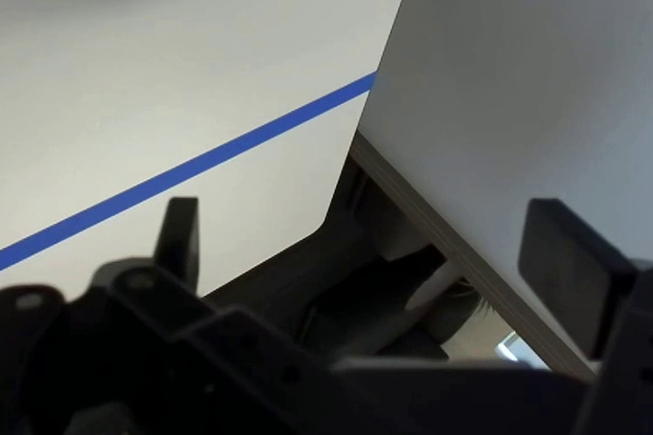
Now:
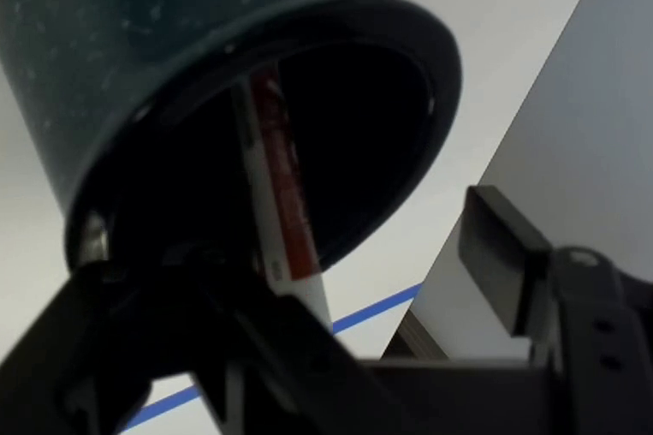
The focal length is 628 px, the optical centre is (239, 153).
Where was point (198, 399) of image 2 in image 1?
[160, 196]
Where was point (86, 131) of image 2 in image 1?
out of view
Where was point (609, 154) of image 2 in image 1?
out of view
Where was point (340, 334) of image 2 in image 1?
[298, 129]
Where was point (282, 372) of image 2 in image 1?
on the gripper
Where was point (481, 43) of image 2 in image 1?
out of view
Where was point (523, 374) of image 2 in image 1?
on the gripper
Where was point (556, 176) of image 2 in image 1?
out of view
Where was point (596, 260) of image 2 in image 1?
on the gripper
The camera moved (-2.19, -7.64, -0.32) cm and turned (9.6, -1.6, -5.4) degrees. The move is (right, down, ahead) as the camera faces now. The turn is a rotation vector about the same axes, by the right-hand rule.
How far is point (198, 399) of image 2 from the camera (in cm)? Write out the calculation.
Same point in image 1: (160, 196)
Lens distortion: small
Corrected for the turn = (160, 196) rotated by (-9.6, 1.6, 5.4) degrees = (167, 296)
Parallax in y = 296 - 399 = -103 px
Pixels from centre = 296 - 153 = 143 px
Depth = (focal length * move down - pixels from centre * move ahead) / parallax = (628 * (-7.64) - 143 * (-0.32)) / (-103) = (-4797.92 - (-45.76)) / (-103) = -4752.16 / (-103) = 46.1 cm
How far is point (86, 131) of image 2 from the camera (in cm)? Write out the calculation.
Same point in image 1: out of view, so can't triangulate
Depth ≈ 12.0 cm
